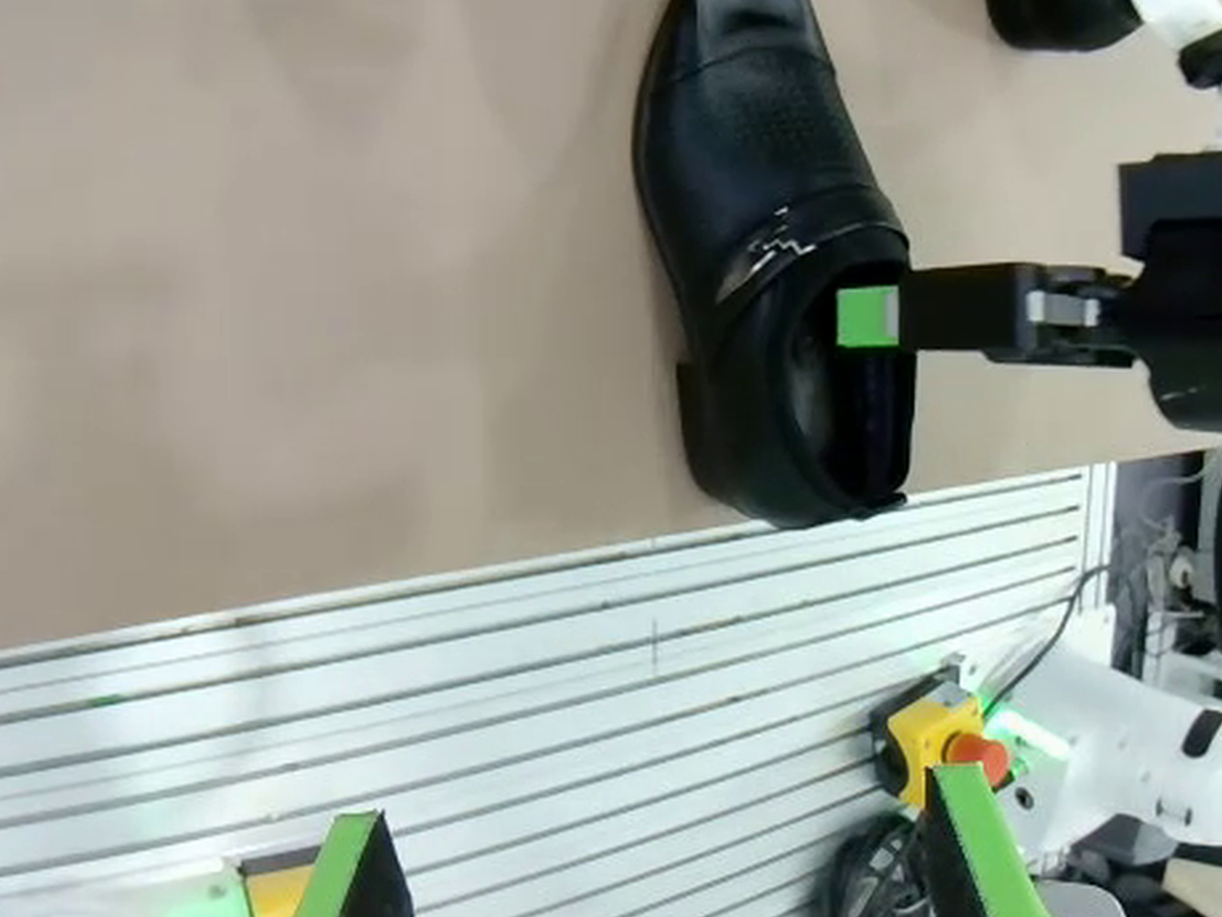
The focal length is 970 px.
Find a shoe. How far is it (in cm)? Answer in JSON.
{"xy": [770, 215], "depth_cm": 37.0}
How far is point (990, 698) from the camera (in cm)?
82.8
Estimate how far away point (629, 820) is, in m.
0.658
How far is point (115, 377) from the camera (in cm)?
31.5
